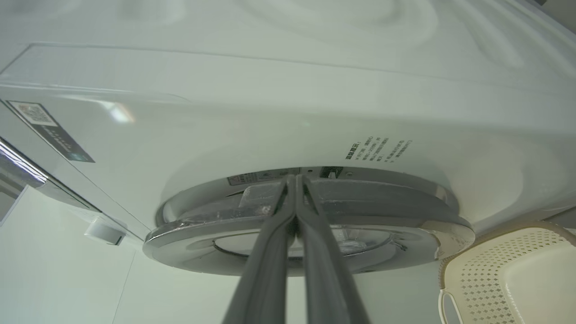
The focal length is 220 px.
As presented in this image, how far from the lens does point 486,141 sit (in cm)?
17.7

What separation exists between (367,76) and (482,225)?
0.325 metres

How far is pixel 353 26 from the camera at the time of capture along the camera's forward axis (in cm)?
19.9

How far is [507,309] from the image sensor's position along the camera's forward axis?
407 millimetres

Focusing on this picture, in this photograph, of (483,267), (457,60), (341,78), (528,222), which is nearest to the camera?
(341,78)

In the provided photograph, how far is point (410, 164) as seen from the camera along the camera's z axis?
0.198 meters

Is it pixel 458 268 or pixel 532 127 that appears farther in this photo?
pixel 458 268

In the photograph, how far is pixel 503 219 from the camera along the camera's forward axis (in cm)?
30.7

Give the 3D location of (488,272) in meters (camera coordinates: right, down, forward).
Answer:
(0.398, 0.183, 0.418)

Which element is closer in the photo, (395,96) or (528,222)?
(395,96)

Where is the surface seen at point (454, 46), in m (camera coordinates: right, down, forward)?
(0.169, -0.134, 0.214)

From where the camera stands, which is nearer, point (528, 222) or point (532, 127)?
point (532, 127)

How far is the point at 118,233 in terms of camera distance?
334mm

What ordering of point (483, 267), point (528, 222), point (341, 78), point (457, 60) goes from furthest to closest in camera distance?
point (483, 267), point (528, 222), point (457, 60), point (341, 78)

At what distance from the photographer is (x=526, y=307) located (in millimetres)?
374

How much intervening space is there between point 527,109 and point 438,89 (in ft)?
0.314

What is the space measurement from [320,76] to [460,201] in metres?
0.234

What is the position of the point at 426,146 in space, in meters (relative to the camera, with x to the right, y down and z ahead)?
(0.117, -0.028, 0.182)

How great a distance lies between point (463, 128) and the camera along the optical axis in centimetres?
16.7

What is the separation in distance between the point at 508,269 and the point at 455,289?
0.111 metres

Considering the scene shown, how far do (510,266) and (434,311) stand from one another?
17.1 cm

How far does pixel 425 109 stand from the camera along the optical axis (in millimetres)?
159

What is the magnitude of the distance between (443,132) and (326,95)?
101 mm
